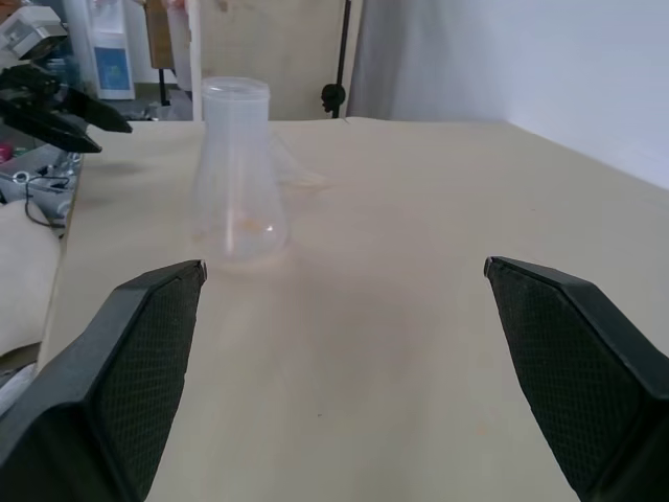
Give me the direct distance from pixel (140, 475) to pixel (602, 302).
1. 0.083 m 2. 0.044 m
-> 1
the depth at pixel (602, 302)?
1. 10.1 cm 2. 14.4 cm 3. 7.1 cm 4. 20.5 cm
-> 3
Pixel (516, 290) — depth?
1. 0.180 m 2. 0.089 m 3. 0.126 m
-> 2
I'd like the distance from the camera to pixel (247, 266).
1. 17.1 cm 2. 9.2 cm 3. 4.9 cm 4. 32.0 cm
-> 4
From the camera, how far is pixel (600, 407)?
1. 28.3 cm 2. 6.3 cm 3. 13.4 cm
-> 2
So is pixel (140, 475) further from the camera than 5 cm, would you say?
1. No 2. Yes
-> 2
